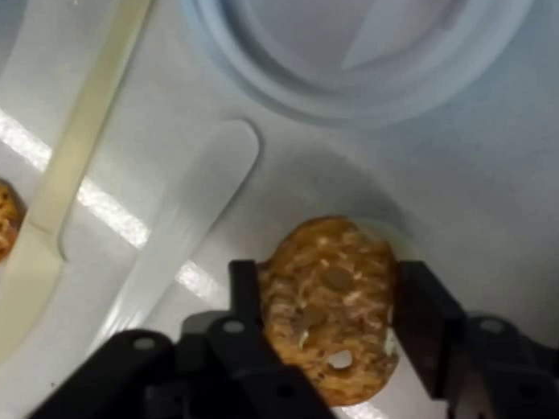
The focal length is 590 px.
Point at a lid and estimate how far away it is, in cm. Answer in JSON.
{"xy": [366, 104], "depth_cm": 17.1}
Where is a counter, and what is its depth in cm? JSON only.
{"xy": [503, 185], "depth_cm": 17.9}
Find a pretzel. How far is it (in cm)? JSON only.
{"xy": [326, 306], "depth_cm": 16.2}
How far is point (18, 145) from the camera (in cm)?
18.5
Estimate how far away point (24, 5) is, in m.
0.17
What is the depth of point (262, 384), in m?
0.10
